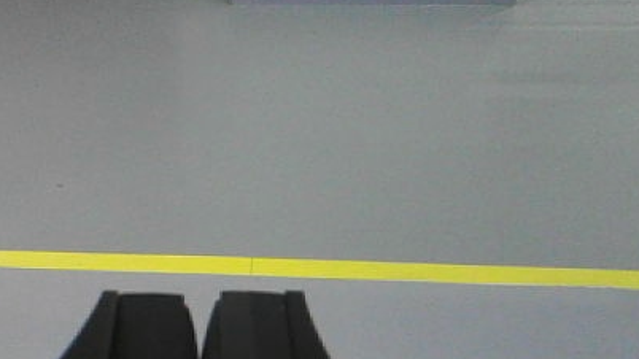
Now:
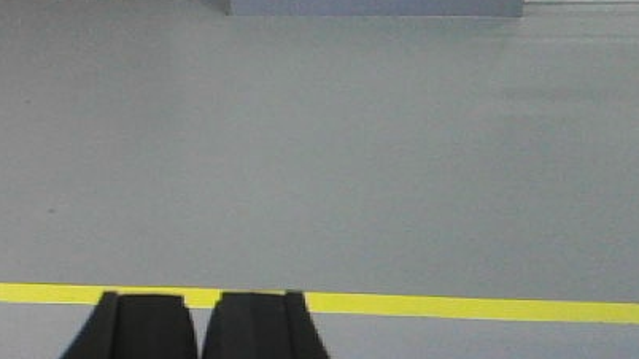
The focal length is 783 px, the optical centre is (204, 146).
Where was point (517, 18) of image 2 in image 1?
[511, 6]
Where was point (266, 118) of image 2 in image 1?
[266, 100]
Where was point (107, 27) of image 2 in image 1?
[112, 16]
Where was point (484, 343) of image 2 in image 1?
[470, 306]
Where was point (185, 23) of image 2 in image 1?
[188, 11]
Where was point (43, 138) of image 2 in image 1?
[51, 119]
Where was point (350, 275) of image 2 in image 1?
[344, 244]
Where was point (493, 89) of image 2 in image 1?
[486, 74]
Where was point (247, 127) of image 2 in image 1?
[247, 109]
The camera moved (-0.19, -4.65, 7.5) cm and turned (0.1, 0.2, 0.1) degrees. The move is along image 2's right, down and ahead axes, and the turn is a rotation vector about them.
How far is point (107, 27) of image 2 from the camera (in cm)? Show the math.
Match in image 1: (112, 16)
Lens distortion: small
Corrected for the turn = (112, 16) rotated by (-0.1, -0.2, -0.1) degrees = (109, 18)
Disparity in y = 18 - 27 = -9 px, too small to triangulate
Estimated depth ≈ 257.0 cm
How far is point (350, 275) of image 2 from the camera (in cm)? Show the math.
Match in image 1: (344, 244)
Lens distortion: small
Corrected for the turn = (344, 244) rotated by (-0.1, -0.2, -0.1) degrees = (341, 245)
Disparity in y = 245 - 275 = -30 px
Pixels from centre = 245 - 146 = 99 px
Depth = (focal length · move down - pixels from centre · move ahead) / disparity = (783 · (-4.65) - 99 · 7.5) / (-30) = (-3640.95 - 742.5) / (-30) = -4383.45 / (-30) = 146.1 cm
